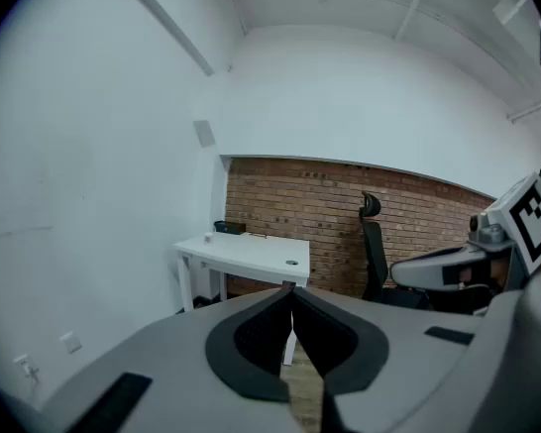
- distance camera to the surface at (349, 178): 1117 mm
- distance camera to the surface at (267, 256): 825 mm
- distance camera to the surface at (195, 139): 1089 mm
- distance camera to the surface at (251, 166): 1309 mm
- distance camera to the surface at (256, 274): 752 mm
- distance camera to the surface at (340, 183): 1138 mm
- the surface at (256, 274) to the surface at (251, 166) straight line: 938 mm
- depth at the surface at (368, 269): 829 mm
